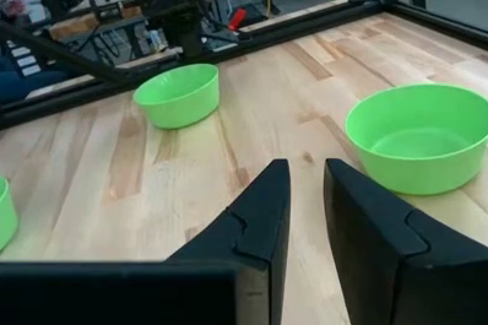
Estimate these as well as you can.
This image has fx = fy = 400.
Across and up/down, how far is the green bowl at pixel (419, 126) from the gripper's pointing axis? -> 5.0 in right, 3.7 in down
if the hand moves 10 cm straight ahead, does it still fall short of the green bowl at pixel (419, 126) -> Yes
